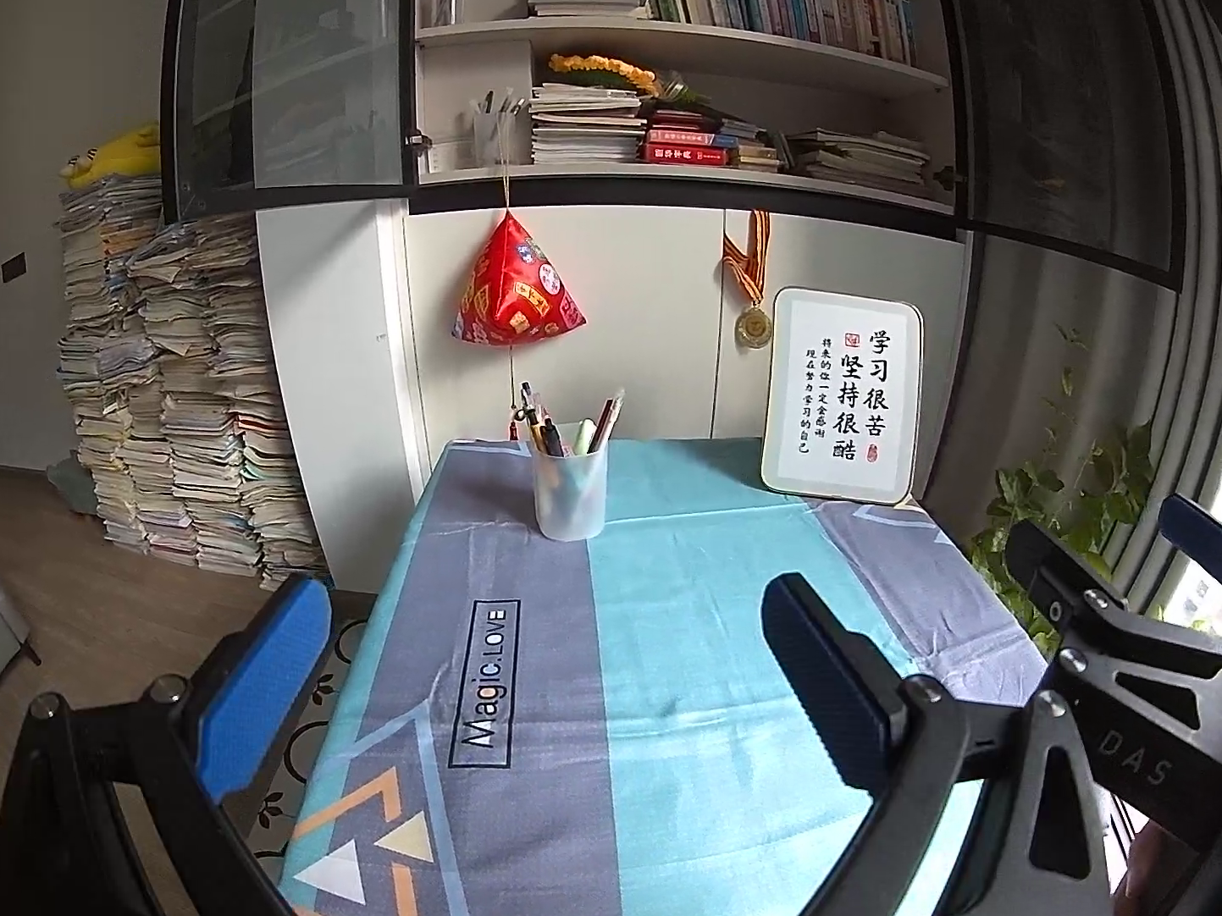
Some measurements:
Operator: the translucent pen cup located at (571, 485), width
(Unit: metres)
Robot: About 0.067 meters
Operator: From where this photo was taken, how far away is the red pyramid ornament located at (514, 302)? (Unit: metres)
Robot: About 0.677 meters
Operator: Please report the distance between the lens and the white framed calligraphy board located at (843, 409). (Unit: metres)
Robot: About 0.528 meters
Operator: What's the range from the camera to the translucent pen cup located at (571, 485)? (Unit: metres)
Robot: About 0.472 meters
